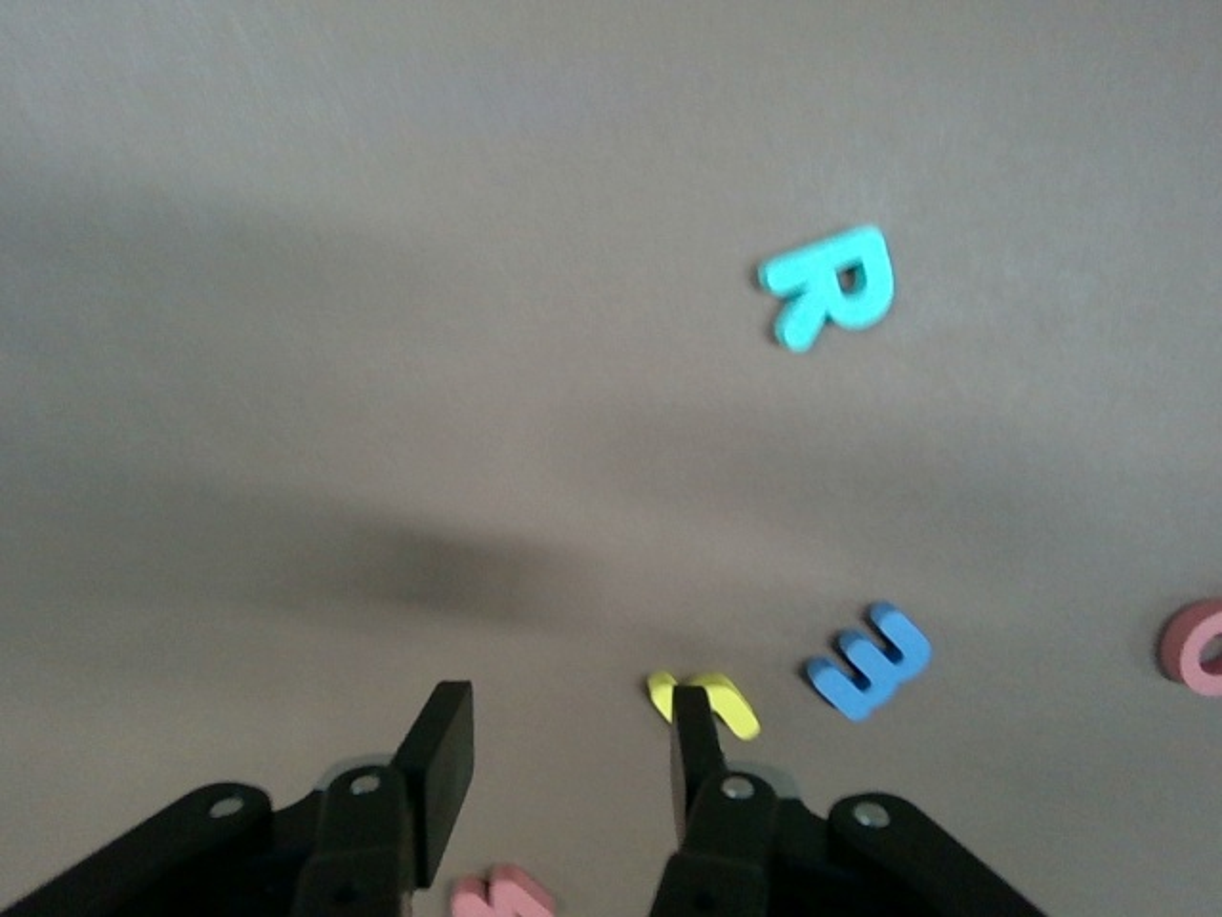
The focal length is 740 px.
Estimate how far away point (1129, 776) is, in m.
0.264
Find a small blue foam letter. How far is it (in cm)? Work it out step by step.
Position in the image: (804, 276)
Edge pixels: (784, 305), (890, 268)
Size in pixels = sqrt((890 - 784)**2 + (305 - 268)**2) = 112 px
Actual size ~ 3.0 cm
Depth = focal length * actual size / size in pixels = 740 * 3.0 / 112 = 19.8 cm
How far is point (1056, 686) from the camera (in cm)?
25.2
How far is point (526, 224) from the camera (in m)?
0.201
